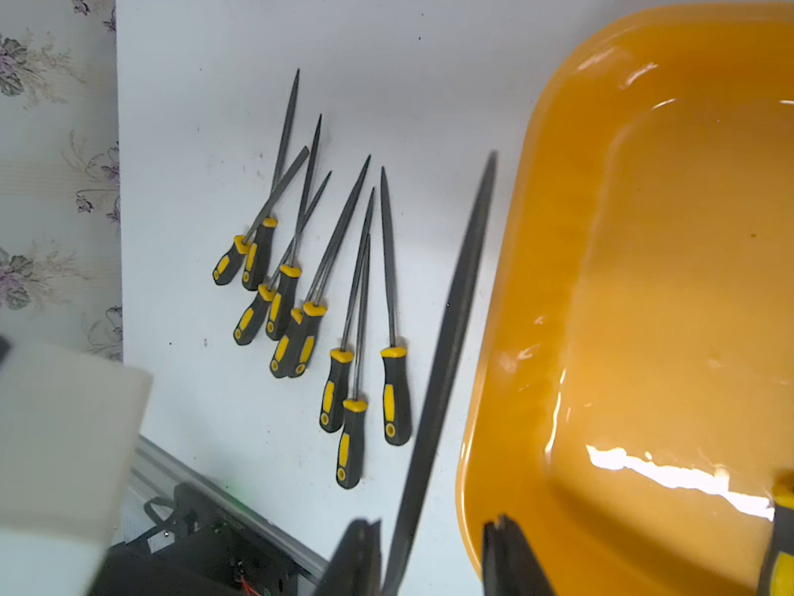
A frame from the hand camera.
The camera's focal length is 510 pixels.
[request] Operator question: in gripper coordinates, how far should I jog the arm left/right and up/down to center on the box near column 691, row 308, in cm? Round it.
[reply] You'd move 12 centimeters right and 4 centimeters down.
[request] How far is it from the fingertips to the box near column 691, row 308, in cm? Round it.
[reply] Estimated at 19 centimeters.
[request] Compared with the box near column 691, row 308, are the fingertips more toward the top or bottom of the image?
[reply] The fingertips are closer to the bottom edge than the box near column 691, row 308.
